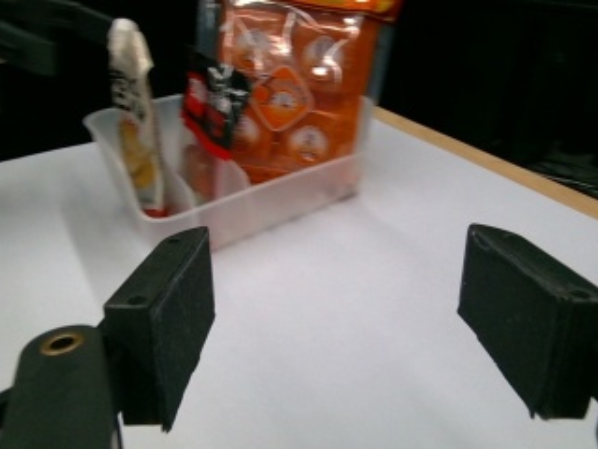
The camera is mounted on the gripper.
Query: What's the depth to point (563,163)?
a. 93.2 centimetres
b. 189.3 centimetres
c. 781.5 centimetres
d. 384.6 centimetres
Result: b.
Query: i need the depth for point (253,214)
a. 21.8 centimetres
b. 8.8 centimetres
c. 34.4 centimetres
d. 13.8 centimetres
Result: c.
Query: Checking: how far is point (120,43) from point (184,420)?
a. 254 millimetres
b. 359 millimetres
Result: a.
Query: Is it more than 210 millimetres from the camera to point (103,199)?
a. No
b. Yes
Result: b.
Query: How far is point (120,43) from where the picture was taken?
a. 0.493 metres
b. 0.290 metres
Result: b.
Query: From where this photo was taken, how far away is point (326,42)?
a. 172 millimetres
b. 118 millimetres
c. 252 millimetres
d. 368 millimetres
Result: d.
